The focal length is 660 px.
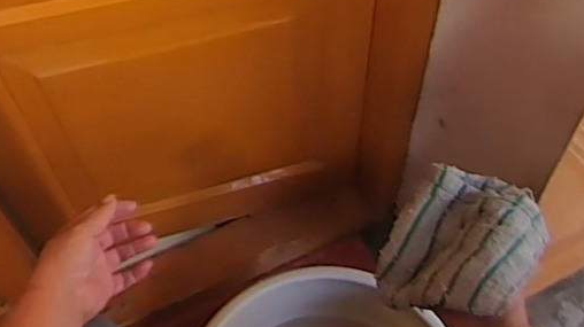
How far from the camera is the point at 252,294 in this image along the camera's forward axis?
896 mm

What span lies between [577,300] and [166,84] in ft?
2.41

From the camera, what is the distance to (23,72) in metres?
0.75

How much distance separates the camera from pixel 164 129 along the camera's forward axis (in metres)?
0.91

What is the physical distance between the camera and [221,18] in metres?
0.78

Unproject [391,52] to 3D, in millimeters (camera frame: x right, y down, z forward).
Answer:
(130, -146, 850)

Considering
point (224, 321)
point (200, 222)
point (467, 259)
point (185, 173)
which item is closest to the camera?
point (467, 259)

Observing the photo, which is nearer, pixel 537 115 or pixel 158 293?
pixel 537 115

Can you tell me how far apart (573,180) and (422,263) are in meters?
0.65

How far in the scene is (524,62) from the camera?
687 millimetres

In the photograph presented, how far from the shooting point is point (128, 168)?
0.94 metres

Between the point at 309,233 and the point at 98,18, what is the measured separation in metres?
0.55

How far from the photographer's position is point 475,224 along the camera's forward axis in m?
0.61

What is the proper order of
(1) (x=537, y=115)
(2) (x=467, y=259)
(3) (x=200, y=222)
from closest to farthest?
(2) (x=467, y=259) < (1) (x=537, y=115) < (3) (x=200, y=222)

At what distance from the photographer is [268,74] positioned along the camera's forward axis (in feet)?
2.87

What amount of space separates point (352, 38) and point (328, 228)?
1.285 ft

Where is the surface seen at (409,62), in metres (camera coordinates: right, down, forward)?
(0.155, -0.133, 0.857)

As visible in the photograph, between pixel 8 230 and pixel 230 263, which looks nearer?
pixel 8 230

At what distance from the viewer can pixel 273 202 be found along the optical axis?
1.11 meters

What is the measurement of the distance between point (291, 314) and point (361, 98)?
1.040 ft

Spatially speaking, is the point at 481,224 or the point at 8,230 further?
the point at 8,230

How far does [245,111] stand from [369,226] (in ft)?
1.04

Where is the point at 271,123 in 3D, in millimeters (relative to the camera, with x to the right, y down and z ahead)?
(-29, -59, 961)
